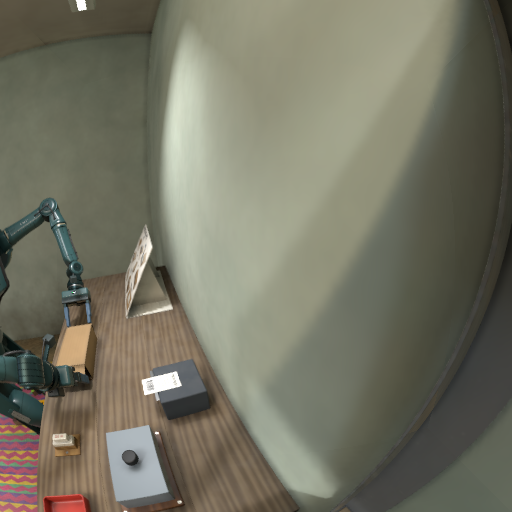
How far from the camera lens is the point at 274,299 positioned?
27.1 centimetres

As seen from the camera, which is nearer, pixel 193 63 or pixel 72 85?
pixel 193 63

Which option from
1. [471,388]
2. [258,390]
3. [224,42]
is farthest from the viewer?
[258,390]

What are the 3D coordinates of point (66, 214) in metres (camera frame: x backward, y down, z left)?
(-1.632, -0.335, 1.531)

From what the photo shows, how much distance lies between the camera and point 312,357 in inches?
8.68

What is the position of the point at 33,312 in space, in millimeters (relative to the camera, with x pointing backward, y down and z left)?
(-1666, 522, 2058)

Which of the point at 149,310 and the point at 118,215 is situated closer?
the point at 149,310

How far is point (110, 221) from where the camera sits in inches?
72.27

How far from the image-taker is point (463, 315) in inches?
3.67

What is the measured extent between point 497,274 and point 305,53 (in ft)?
0.65

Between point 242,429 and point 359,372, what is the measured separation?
1.474ft

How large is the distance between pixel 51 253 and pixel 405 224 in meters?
2.36

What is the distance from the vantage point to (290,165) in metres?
0.20

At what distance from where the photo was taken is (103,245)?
6.113 ft

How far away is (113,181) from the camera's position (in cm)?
174.8

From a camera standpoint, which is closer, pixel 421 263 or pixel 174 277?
pixel 421 263

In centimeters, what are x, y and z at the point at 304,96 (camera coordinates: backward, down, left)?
(-16.9, -12.5, -3.8)

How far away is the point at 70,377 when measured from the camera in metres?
0.41

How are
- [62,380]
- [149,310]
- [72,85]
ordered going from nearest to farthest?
[62,380] → [149,310] → [72,85]

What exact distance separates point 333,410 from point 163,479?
354 mm

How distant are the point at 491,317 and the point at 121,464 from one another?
556 mm

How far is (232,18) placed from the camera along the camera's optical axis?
0.24 meters

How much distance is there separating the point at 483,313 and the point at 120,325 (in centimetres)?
99.1
